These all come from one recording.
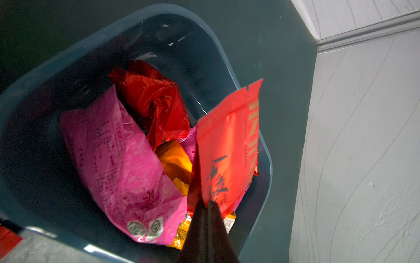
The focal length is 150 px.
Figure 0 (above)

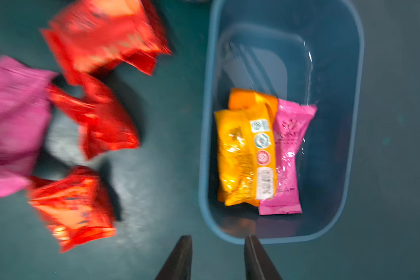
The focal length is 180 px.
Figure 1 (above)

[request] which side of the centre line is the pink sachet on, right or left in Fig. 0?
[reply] left
